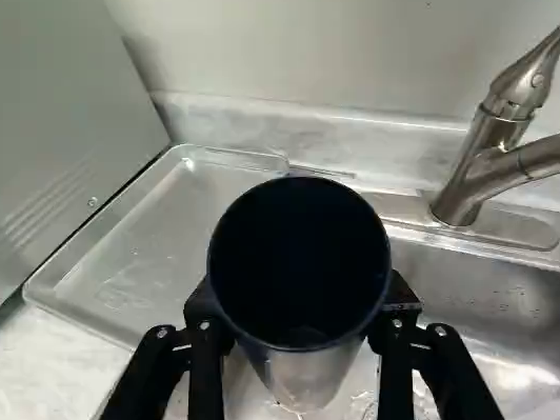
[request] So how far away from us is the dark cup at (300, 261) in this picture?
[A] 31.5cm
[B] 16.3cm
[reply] [B]
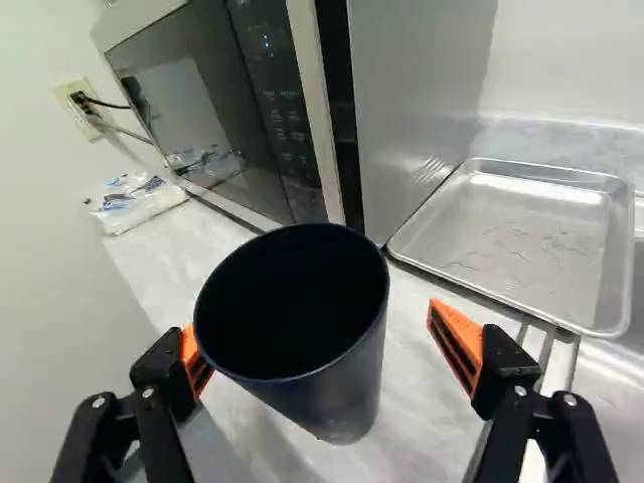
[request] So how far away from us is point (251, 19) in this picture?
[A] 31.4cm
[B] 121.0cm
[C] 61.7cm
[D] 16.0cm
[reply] [D]
